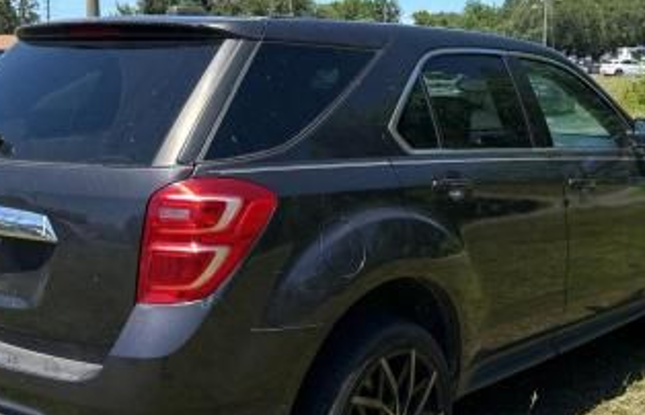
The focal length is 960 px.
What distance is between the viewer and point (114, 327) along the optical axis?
2660 millimetres

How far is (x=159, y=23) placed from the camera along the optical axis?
3.03m

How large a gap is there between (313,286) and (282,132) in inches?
18.9

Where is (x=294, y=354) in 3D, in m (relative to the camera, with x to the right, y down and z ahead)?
(-0.08, 0.42, 2.78)

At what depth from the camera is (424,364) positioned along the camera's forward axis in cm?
322

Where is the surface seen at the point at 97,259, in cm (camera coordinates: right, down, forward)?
(-62, 14, 269)

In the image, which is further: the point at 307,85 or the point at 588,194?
the point at 588,194

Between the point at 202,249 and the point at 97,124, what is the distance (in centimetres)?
60

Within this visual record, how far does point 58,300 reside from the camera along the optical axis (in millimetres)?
2768

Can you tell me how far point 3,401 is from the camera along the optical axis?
9.34ft

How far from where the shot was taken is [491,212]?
3.55 m

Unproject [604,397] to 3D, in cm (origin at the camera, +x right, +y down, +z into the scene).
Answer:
(134, 90, 448)

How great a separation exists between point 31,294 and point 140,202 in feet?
1.60

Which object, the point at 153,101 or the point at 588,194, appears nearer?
the point at 153,101

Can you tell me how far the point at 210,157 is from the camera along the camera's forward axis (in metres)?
2.72

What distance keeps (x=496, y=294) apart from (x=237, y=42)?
1.39m

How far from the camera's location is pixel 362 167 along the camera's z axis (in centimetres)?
307

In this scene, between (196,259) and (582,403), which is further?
(582,403)

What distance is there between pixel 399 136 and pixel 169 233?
1.00 meters

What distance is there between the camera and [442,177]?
3363 mm

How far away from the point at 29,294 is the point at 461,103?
1.72 m
